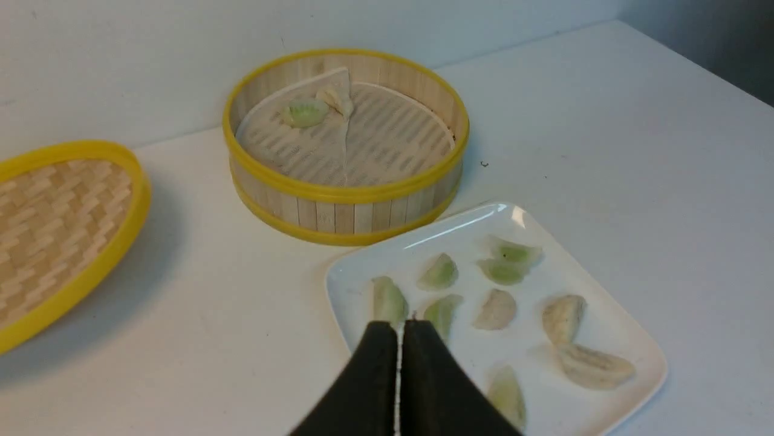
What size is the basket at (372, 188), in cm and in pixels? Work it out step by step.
Actual size: about 23.3 cm
Edge pixels: (228, 147), (465, 147)
Size in the image = 465 - 228 = 237 px
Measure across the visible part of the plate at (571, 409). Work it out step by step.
Actual size: about 26.9 cm
Edge pixels: (367, 247), (660, 386)
Size in the image = sqrt((660 - 367)^2 + (386 - 247)^2) = 324 px
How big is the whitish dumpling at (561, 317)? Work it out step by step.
Actual size: about 4.5 cm
Edge pixels: (552, 341), (570, 295)
Size in the image = sqrt((570 - 552)^2 + (341 - 295)^2) = 49 px
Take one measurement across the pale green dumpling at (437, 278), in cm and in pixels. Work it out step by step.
Actual size: about 3.7 cm
Edge pixels: (428, 290), (453, 261)
Size in the image = sqrt((453 - 428)^2 + (290 - 261)^2) = 38 px
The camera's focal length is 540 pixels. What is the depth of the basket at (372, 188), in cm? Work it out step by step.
Depth = focal length * actual size / size in the image = 540 * 23.3 / 237 = 53.1 cm
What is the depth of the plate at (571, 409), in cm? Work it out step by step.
Depth = focal length * actual size / size in the image = 540 * 26.9 / 324 = 44.8 cm
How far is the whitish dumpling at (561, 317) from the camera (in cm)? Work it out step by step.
Depth = focal length * actual size / size in the image = 540 * 4.5 / 49 = 49.6 cm
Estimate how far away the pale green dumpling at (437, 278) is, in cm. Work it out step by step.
Depth = focal length * actual size / size in the image = 540 * 3.7 / 38 = 52.6 cm
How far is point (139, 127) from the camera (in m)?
0.61
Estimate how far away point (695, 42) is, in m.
1.08
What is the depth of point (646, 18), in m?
0.95
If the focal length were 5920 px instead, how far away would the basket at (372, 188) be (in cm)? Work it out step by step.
Depth = focal length * actual size / size in the image = 5920 * 23.3 / 237 = 582.0 cm
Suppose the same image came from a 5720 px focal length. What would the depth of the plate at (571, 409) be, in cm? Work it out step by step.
Depth = focal length * actual size / size in the image = 5720 * 26.9 / 324 = 474.9 cm
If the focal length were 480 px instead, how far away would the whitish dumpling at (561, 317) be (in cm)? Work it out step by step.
Depth = focal length * actual size / size in the image = 480 * 4.5 / 49 = 44.1 cm
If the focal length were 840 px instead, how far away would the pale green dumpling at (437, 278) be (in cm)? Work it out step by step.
Depth = focal length * actual size / size in the image = 840 * 3.7 / 38 = 81.8 cm
